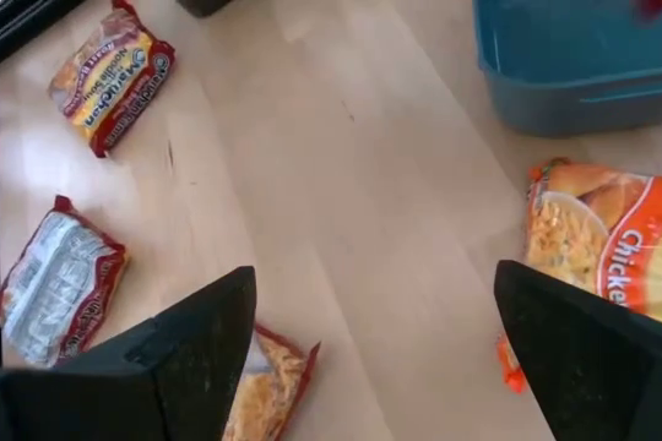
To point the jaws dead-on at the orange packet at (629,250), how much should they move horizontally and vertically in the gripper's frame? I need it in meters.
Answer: 0.138 m right / 0.028 m down
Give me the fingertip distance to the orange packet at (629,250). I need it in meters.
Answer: 0.165 m
